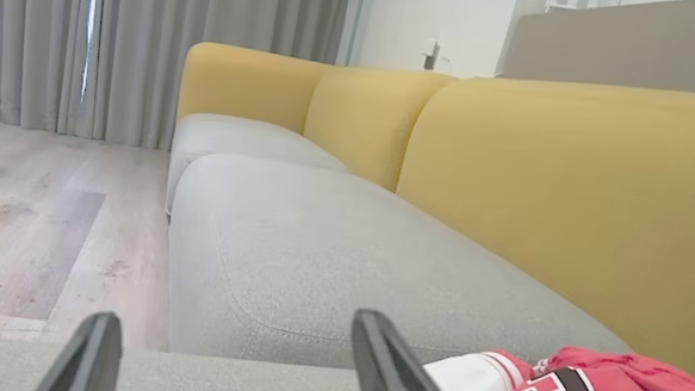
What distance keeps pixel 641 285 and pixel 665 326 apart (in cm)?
7.0

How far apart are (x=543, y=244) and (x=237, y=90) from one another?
1966 mm

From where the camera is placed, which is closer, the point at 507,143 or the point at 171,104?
the point at 507,143

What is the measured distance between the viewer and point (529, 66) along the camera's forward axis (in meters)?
1.88

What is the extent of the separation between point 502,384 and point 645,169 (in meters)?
0.66

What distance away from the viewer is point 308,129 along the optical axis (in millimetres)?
2769

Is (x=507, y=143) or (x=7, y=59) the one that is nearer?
(x=507, y=143)

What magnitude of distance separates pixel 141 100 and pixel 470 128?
8.327 ft

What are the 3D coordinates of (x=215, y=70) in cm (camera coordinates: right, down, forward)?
(-61.5, -57.7, 275.4)

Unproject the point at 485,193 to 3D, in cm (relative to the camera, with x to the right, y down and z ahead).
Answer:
(28.4, 0.2, 132.2)

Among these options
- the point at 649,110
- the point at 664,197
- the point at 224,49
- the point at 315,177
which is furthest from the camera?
the point at 224,49

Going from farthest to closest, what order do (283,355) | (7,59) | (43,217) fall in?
(7,59), (43,217), (283,355)

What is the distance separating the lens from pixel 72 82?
3.32 metres

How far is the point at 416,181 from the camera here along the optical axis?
5.412 ft

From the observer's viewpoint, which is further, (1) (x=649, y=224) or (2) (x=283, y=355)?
(1) (x=649, y=224)

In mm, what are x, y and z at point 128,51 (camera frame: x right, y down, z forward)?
(-1274, -846, 3383)

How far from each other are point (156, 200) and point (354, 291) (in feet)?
5.81

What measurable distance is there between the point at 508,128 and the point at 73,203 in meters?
1.48

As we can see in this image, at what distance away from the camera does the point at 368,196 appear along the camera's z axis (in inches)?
53.63

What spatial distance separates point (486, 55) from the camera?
2.08 metres

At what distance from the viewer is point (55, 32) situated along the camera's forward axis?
3246mm

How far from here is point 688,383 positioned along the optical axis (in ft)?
1.26

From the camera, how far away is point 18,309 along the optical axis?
113.1 centimetres
